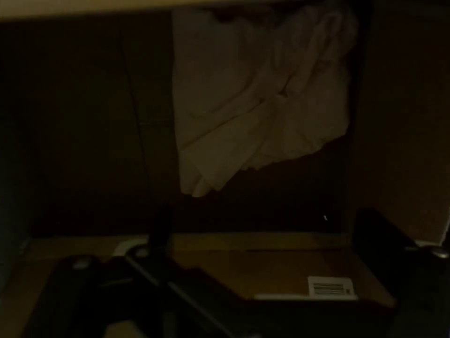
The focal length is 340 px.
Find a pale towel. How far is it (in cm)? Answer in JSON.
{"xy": [259, 103], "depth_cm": 43.4}
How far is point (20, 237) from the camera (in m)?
0.491
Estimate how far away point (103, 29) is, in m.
0.432
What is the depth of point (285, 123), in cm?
44.3
